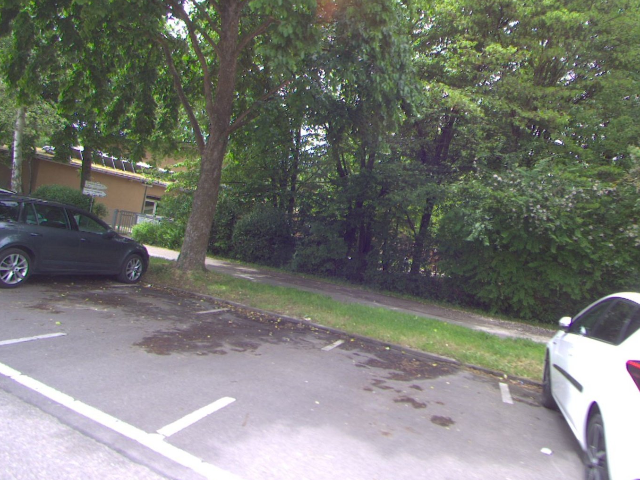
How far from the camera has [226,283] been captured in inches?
442

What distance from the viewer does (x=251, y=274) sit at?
14.7 m

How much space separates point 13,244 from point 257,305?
159 inches

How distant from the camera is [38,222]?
857 centimetres

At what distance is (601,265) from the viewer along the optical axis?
36.0ft

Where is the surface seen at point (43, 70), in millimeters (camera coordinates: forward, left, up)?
(13586, 7406, 4416)

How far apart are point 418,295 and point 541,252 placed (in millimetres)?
4391

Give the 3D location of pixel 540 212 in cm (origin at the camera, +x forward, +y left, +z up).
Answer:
(1081, -536, 63)

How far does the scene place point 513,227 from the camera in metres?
11.9

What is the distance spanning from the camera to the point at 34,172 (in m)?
32.1

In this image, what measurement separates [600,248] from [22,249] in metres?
12.3

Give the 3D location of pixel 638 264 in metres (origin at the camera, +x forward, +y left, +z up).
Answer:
(10.48, -7.71, -0.58)

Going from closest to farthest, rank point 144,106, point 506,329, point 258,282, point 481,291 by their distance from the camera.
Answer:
point 506,329 → point 258,282 → point 481,291 → point 144,106

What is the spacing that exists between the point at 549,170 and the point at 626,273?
3.16 meters

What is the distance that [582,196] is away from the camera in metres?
10.8

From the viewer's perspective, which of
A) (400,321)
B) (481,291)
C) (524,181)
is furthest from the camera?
(481,291)

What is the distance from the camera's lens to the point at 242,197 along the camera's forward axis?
21085 millimetres

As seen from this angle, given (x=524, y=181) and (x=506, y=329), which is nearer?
(x=506, y=329)

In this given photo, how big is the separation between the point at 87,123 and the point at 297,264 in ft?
61.3

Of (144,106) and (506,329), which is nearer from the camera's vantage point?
(506,329)

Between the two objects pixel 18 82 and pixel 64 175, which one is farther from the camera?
pixel 64 175

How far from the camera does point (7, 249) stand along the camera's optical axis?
26.5 feet

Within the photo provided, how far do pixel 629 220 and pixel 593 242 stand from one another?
940 millimetres
